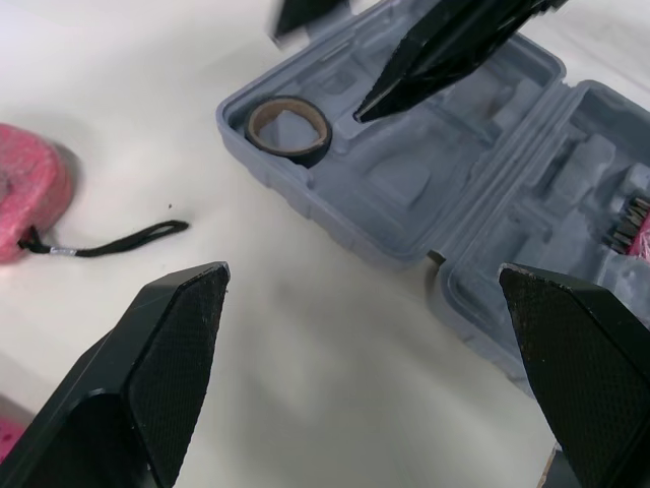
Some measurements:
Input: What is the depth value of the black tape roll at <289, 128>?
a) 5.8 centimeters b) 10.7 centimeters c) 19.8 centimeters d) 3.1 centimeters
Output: c) 19.8 centimeters
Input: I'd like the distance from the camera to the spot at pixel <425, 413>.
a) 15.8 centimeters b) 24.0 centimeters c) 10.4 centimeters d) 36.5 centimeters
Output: a) 15.8 centimeters
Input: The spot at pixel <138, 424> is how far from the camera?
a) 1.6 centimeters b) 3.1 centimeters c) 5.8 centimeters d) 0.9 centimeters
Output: c) 5.8 centimeters
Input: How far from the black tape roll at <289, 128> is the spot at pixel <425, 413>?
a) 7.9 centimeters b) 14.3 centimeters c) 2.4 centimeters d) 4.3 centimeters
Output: b) 14.3 centimeters
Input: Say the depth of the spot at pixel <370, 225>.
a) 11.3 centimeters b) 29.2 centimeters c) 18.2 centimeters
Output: c) 18.2 centimeters
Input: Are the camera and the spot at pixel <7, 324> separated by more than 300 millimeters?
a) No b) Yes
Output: a) No
